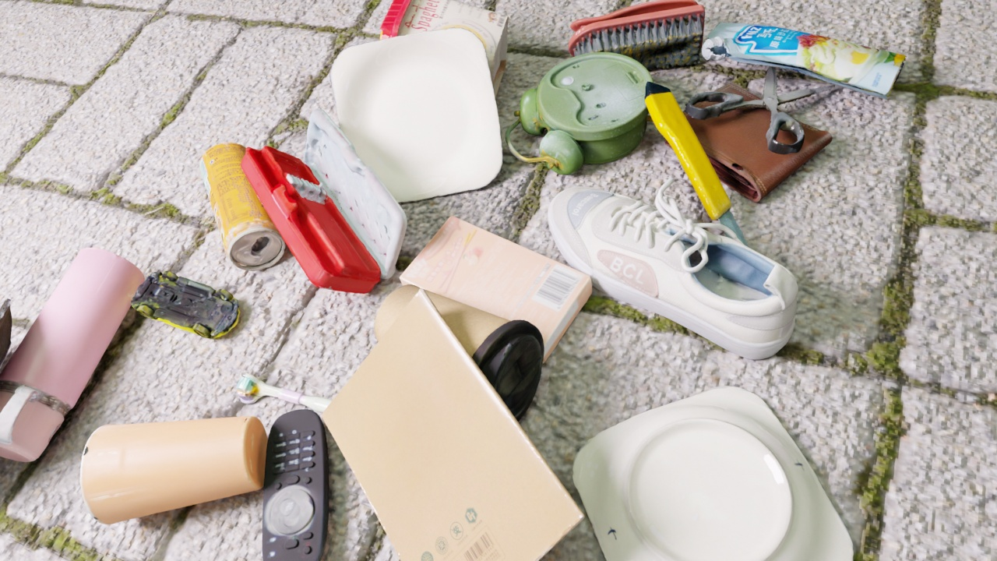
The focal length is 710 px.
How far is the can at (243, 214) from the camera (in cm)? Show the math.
Opposite edges: (213, 146), (264, 269)
Real size across the view ≈ 13.8 cm
Size in pixels = sqrt((264 - 213)^2 + (269 - 146)^2) = 133 px
Depth = focal length * real size / size in pixels = 710 * 13.8 / 133 = 73.7 cm
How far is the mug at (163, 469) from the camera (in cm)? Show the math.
Opposite edges: (80, 476), (265, 464)
Real size across the view ≈ 14.9 cm
Size in pixels = sqrt((265 - 80)^2 + (476 - 464)^2) = 185 px
Depth = focal length * real size / size in pixels = 710 * 14.9 / 185 = 57.2 cm
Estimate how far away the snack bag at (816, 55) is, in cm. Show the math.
Opposite edges: (709, 33), (898, 75)
Real size across the view ≈ 19.7 cm
Size in pixels = sqrt((898 - 709)^2 + (75 - 33)^2) = 194 px
Depth = focal length * real size / size in pixels = 710 * 19.7 / 194 = 72.1 cm
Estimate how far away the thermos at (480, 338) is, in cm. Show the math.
Opposite edges: (389, 294), (540, 381)
Real size across the view ≈ 14.2 cm
Size in pixels = sqrt((540 - 389)^2 + (381 - 294)^2) = 174 px
Depth = focal length * real size / size in pixels = 710 * 14.2 / 174 = 57.9 cm
